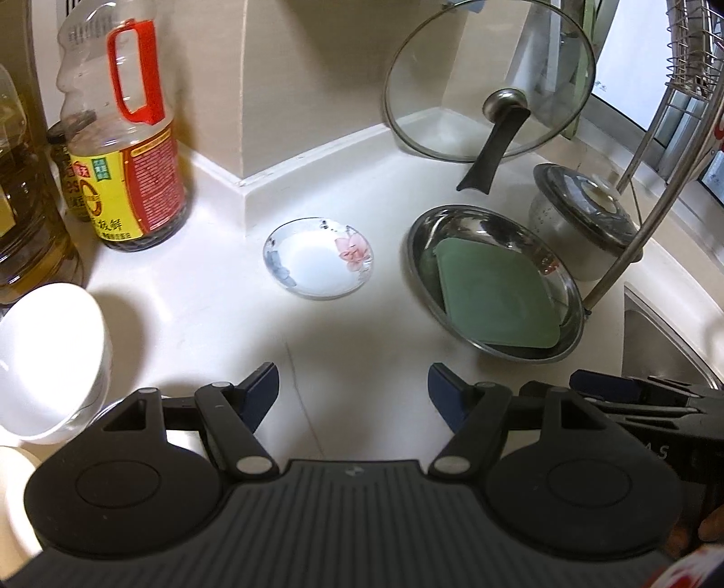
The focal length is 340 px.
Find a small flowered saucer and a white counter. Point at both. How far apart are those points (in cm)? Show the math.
Small flowered saucer: pixel (317, 258), depth: about 33.3 cm
White counter: pixel (190, 326), depth: about 26.0 cm
Gap across the image: about 11.9 cm
Depth gap = 33.3 - 26.0 = 7.3 cm
Total distance = sqrt(gap across the image^2 + depth gap^2) = sqrt(11.9^2 + 7.3^2) = 14.0 cm
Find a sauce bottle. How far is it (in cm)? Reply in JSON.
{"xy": [126, 135], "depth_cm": 21.3}
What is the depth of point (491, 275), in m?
0.347
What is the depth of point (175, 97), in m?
0.294
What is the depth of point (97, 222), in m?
0.257
